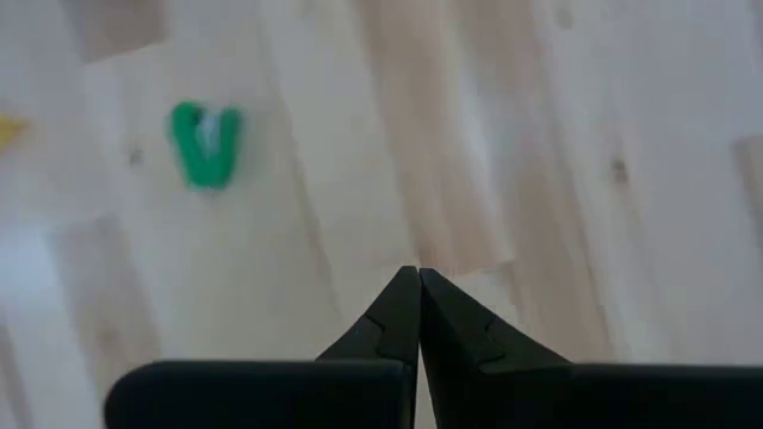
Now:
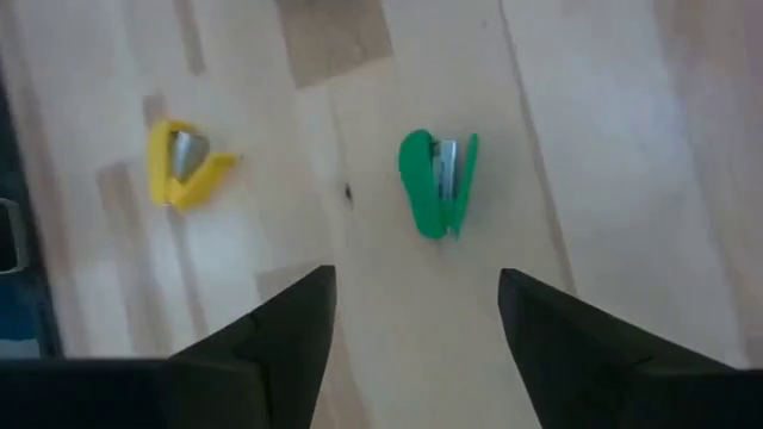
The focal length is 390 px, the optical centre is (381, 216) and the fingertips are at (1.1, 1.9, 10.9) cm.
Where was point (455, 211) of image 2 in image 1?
[215, 168]
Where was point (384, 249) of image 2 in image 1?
[165, 203]
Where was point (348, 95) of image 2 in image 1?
[130, 72]
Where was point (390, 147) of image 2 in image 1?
[164, 114]
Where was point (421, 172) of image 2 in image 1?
[184, 136]
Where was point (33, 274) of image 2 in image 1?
out of view
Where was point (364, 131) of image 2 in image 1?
[145, 103]
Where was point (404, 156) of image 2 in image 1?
[175, 122]
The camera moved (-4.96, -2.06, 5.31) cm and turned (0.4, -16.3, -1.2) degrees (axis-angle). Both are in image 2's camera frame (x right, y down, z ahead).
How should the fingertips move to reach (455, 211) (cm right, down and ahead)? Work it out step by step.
In image 1: (215, 168)
Lens distortion: small
With the camera's turn undone = (215, 168) rotated by (-0.4, 16.3, 1.2) degrees = (336, 172)
Disparity in x = 336 - 455 = -119 px
Pixels from centre = 336 - 381 = -45 px
Depth = (focal length * move right - pixels from centre * move ahead) / disparity = (390 * (-4.96) - (-45) * 5.31) / (-119) = (-1934.4 - (-238.95)) / (-119) = -1695.45 / (-119) = 14.2 cm
Right of the camera = (x - centre x) * depth / focal length = (455 - 381) * 14.2 / 390 = 2.7 cm
Down from the camera = (y - centre y) * depth / focal length = (211 - 216) * 14.2 / 390 = -0.2 cm
Offset = (right, down, depth) - fingertips = (2.7, -0.2, 14.2) - (1.1, 1.9, 10.9) = (1.6, -2.1, 3.3) cm
Would closing now pinch that exact spot? no
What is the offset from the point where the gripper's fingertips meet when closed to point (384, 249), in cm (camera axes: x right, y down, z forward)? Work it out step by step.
In image 1: (165, 203)
Lens distortion: small
With the camera's turn undone = (165, 203) rotated by (-0.4, 16.3, 1.2) degrees = (294, 204)
Disparity in x = 294 - 384 = -90 px
Pixels from centre = 294 - 381 = -87 px
Depth = (focal length * move right - pixels from centre * move ahead) / disparity = (390 * (-4.96) - (-87) * 5.31) / (-90) = (-1934.4 - (-461.97)) / (-90) = -1472.43 / (-90) = 16.4 cm
Right of the camera = (x - centre x) * depth / focal length = (384 - 381) * 16.4 / 390 = 0.1 cm
Down from the camera = (y - centre y) * depth / focal length = (249 - 216) * 16.4 / 390 = 1.4 cm
Offset = (right, down, depth) - fingertips = (0.1, 1.4, 16.4) - (1.1, 1.9, 10.9) = (-1.0, -0.5, 5.5) cm
Would closing now pinch that exact spot? no
